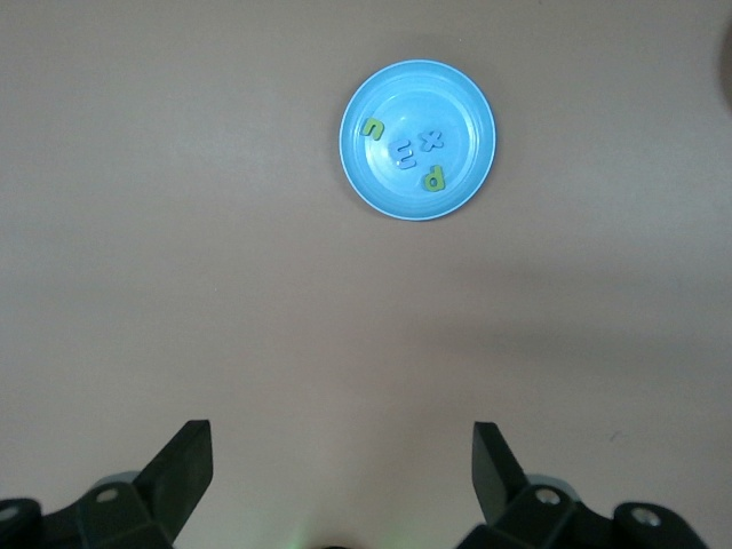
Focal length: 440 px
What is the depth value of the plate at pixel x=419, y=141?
58.3 centimetres.
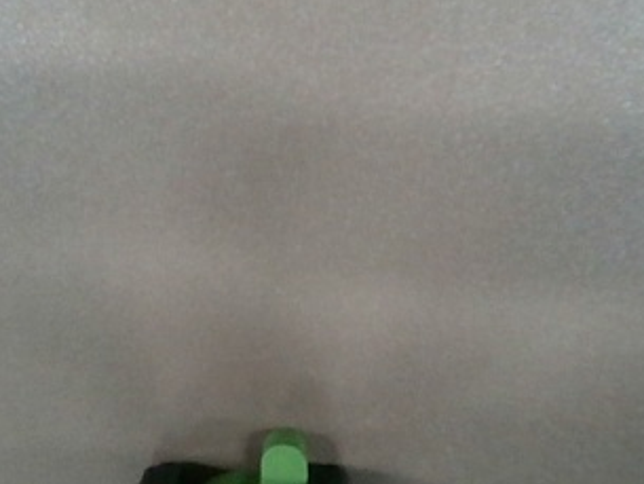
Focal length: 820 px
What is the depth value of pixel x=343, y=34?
14.1 centimetres.
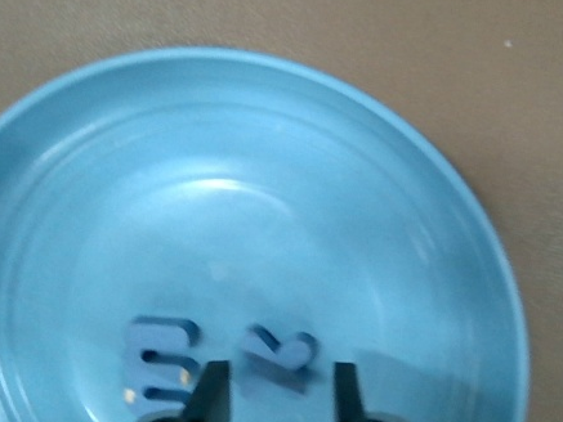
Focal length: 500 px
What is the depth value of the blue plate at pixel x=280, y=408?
17.8 centimetres.
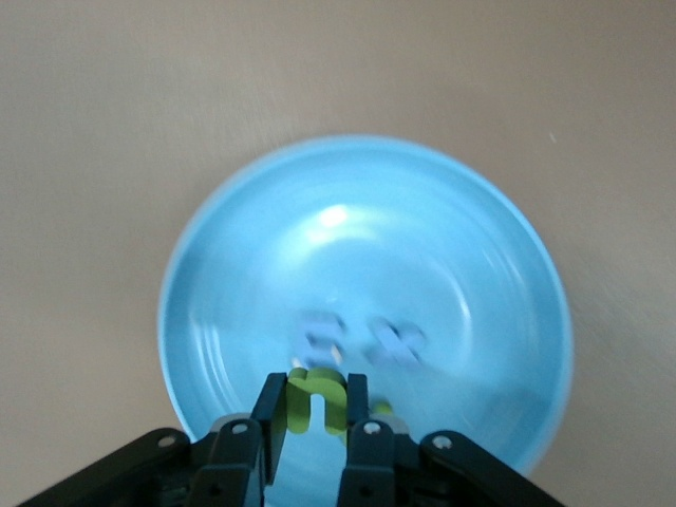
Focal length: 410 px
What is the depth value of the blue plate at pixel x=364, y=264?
21.2 centimetres.
